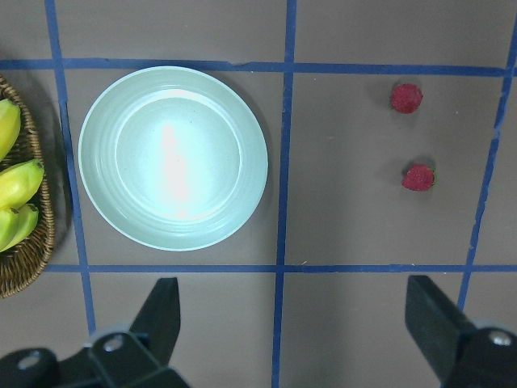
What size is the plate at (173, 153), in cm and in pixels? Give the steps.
Physical size ≈ 19.5 cm
Edges: (78, 158), (266, 158)
Size in pixels = 266 − 78 = 188 px
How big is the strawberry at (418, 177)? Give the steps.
Physical size ≈ 3.0 cm
Edges: (407, 171), (432, 184)
Size in pixels = √((432 − 407)² + (184 − 171)²) = 28 px
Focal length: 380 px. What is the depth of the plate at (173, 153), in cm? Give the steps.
Depth = focal length × physical size ÷ size in pixels = 380 × 19.5 ÷ 188 = 39.4 cm
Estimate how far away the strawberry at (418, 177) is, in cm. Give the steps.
Depth = focal length × physical size ÷ size in pixels = 380 × 3.0 ÷ 28 = 40.7 cm
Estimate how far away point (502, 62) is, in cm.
40.0
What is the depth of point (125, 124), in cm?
39.6
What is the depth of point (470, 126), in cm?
42.0
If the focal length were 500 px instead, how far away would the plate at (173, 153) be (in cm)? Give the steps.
Depth = focal length × physical size ÷ size in pixels = 500 × 19.5 ÷ 188 = 51.9 cm
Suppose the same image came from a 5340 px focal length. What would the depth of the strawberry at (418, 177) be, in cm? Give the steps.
Depth = focal length × physical size ÷ size in pixels = 5340 × 3.0 ÷ 28 = 572.1 cm
